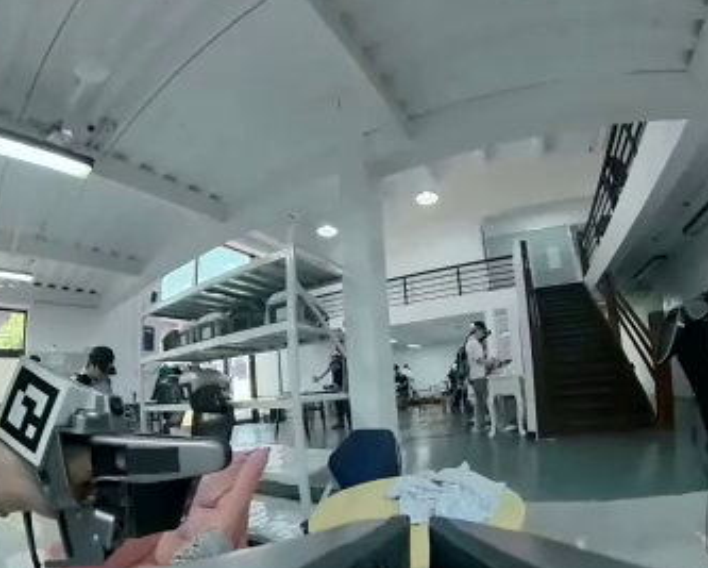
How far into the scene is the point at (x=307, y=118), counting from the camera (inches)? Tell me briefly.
The point at (x=307, y=118) appears at a camera distance of 90.4 in.
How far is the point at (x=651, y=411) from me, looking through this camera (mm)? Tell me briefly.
The z-distance from the camera to the point at (x=651, y=411) is 2491 mm.
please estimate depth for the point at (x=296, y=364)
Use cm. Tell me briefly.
Looking through the camera, the point at (x=296, y=364) is about 171.6 cm away.
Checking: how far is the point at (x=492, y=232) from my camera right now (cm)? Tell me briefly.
From the lens, the point at (x=492, y=232) is about 803.7 cm away.
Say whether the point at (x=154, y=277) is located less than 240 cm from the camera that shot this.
no
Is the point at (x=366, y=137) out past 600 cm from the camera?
no
